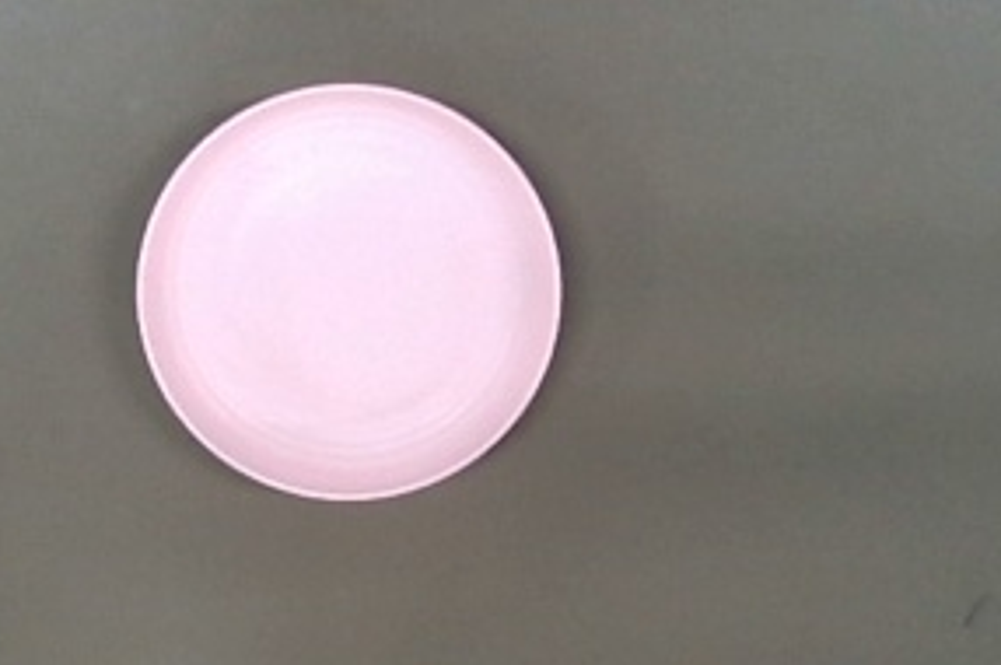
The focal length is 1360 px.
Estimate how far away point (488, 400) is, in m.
0.653
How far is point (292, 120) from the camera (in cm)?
63.5
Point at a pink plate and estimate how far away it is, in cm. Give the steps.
Pixel: (344, 257)
Edge pixels: (138, 292), (558, 292)
Apparent size = 558 - 138 = 420 px
Real size ≈ 19.8 cm
Depth = focal length · real size / apparent size = 1360 · 19.8 / 420 = 64.1 cm
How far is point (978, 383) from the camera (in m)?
0.669
